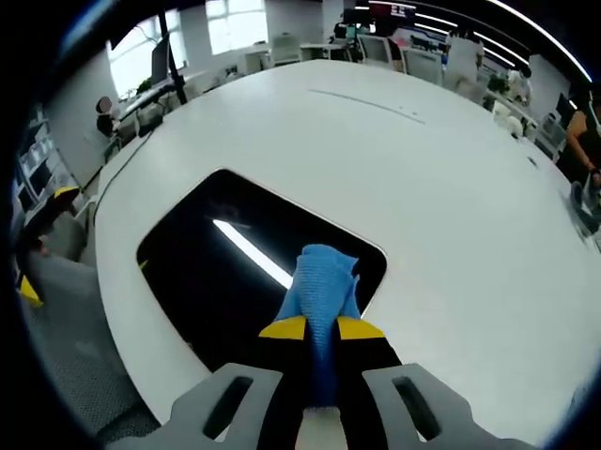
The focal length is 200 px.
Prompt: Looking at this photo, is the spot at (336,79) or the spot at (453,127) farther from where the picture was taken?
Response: The spot at (336,79)

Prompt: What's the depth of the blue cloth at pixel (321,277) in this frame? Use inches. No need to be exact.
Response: 4in

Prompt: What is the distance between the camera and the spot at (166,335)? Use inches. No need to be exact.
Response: 5in

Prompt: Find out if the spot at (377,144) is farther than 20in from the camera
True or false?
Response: False

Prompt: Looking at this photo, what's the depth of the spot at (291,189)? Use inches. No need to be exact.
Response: 8in

